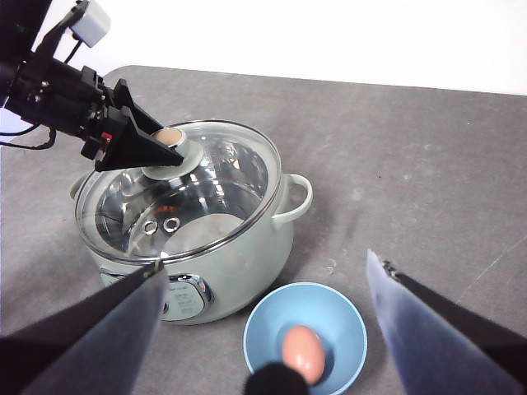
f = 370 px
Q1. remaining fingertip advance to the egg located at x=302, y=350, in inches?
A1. 6.8

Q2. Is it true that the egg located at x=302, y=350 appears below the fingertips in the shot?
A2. yes

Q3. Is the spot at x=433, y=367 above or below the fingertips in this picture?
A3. below

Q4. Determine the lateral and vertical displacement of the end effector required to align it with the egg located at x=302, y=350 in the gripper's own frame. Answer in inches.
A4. 1.3 to the right; 8.0 down

